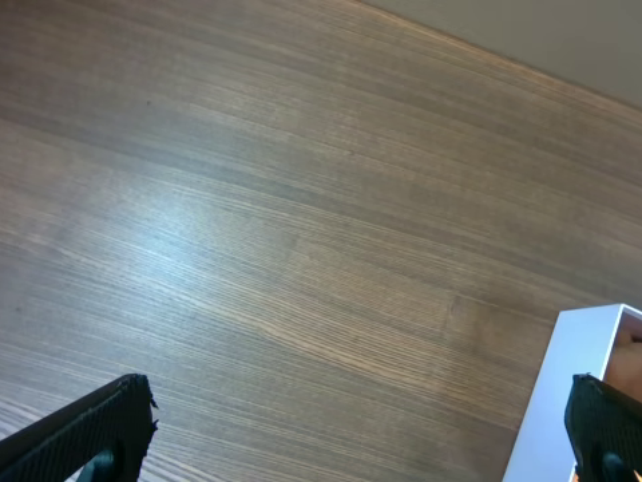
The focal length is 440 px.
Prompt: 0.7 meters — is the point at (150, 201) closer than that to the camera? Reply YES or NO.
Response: YES

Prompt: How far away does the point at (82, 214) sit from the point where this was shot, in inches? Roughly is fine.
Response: approximately 17 inches

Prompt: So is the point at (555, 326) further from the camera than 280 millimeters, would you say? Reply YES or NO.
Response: YES

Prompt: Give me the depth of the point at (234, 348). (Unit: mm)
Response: approximately 405 millimeters

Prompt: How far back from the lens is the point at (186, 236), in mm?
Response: approximately 431 millimeters

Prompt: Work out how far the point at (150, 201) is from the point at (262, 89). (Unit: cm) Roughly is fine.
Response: approximately 17 centimeters

